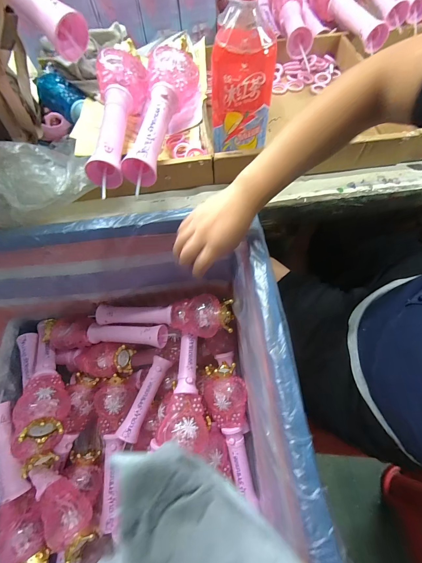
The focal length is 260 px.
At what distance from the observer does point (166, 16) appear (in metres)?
0.616

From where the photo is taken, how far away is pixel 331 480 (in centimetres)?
81.1

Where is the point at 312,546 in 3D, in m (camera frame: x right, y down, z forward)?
(0.094, 0.246, 0.227)

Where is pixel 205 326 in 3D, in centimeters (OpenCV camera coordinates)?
(-1.0, 9.6, 53.7)

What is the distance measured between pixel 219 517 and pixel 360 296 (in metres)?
0.408

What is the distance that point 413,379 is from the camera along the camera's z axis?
0.717 feet

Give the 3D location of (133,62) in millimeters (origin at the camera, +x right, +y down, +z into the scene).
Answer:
(-136, -386, 468)

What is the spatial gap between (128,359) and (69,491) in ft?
0.864

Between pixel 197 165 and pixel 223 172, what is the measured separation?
0.047 meters

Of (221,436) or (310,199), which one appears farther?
(221,436)

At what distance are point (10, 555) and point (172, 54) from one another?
0.924 metres

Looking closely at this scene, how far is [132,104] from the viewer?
454 mm

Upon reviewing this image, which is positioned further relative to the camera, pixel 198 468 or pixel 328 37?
pixel 328 37

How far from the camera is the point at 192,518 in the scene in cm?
22.4

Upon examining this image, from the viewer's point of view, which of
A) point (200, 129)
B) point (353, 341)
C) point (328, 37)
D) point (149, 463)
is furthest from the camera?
point (328, 37)

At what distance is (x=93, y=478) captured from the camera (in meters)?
0.550

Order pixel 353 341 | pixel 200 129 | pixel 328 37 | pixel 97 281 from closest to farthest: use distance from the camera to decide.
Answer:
pixel 353 341, pixel 200 129, pixel 97 281, pixel 328 37

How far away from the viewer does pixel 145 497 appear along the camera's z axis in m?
0.229

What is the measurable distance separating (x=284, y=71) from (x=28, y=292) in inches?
29.74

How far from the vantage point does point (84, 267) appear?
472mm

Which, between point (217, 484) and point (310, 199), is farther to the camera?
point (310, 199)

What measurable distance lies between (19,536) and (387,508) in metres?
0.968

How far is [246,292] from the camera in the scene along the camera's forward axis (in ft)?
1.330
